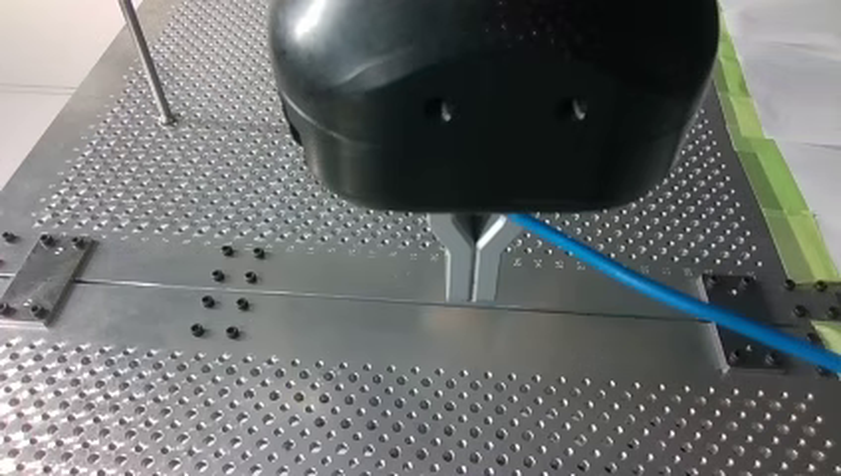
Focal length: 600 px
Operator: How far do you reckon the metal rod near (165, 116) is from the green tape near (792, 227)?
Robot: About 0.686 metres.
